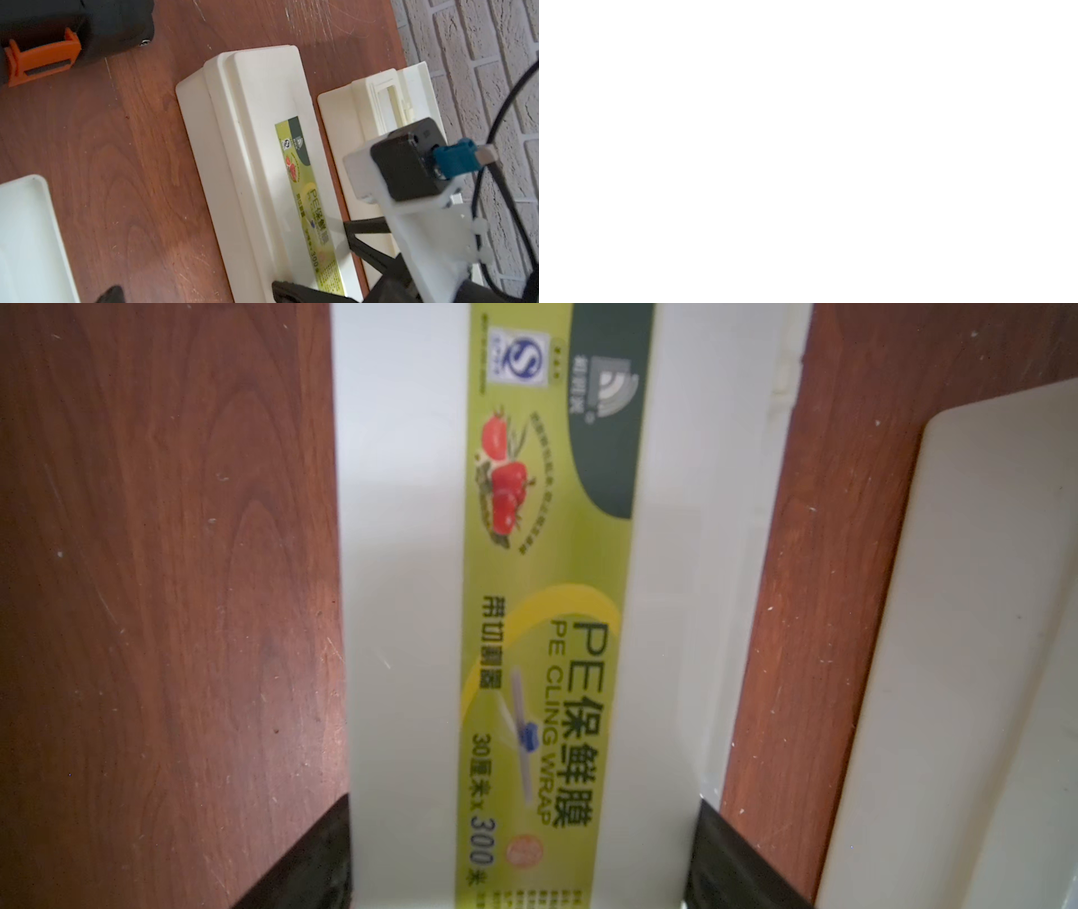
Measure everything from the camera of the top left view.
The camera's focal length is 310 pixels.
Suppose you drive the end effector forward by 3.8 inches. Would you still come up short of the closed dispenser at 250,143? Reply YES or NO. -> YES.
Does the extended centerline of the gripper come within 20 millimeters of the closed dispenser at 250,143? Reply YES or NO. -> NO.
